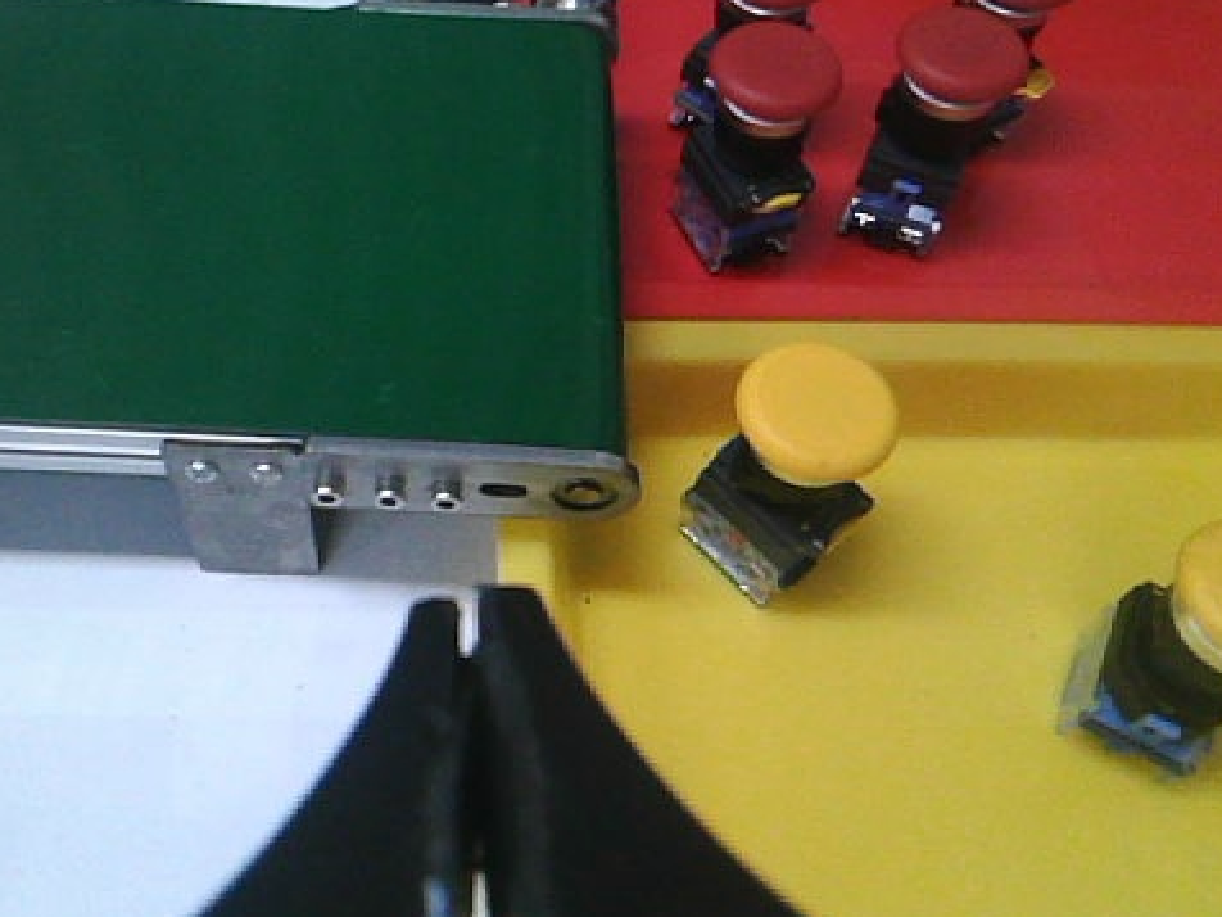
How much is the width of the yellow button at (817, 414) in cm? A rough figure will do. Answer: 4
